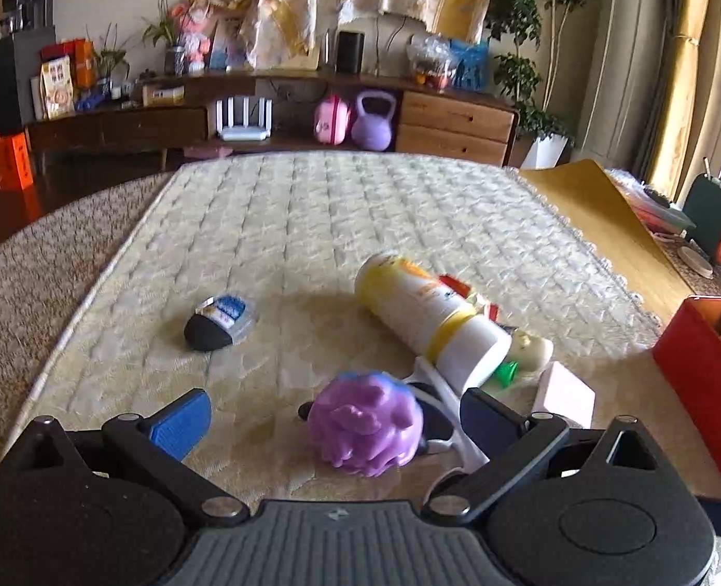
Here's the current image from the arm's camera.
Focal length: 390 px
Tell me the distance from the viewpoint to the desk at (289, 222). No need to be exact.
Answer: 0.38 m
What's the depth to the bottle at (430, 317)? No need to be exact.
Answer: 0.23 m
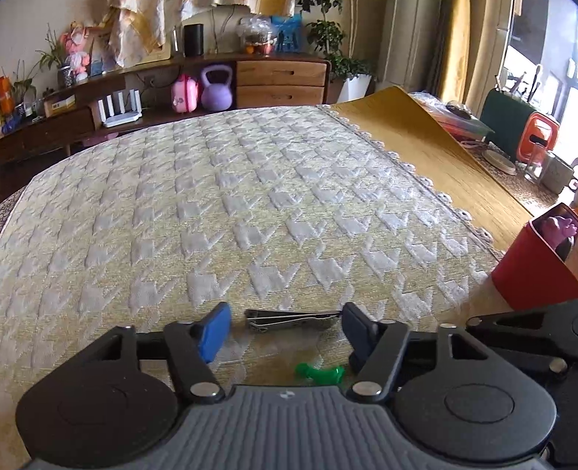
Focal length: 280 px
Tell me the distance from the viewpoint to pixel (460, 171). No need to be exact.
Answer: 0.36 m
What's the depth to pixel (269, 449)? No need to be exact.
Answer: 0.04 m
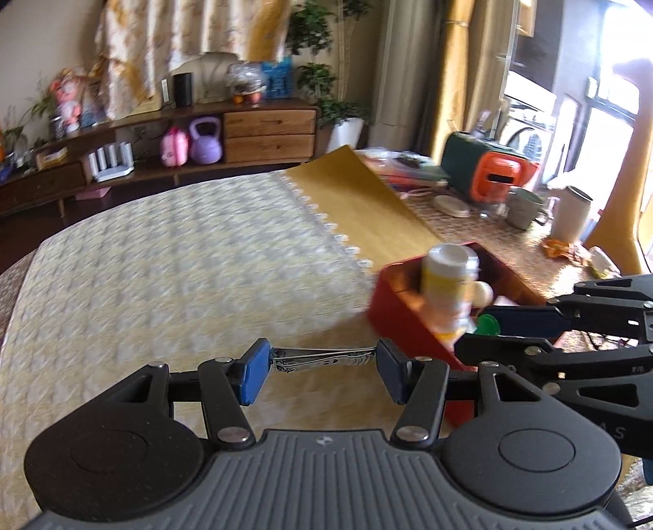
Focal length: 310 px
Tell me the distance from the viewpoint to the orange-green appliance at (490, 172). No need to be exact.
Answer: 0.57 m
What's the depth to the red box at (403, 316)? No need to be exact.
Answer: 0.28 m
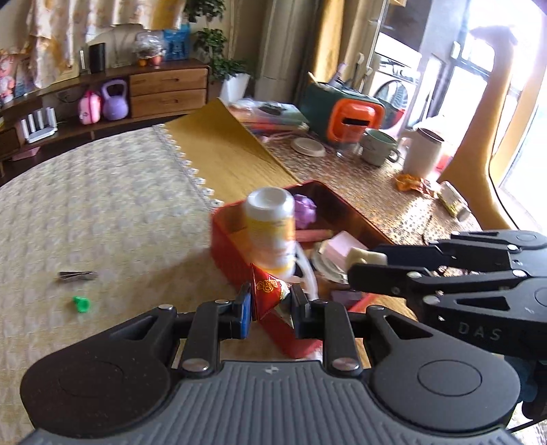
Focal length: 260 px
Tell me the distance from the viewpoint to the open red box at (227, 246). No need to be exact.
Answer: 0.27 m
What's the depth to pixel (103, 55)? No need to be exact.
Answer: 1.14 m
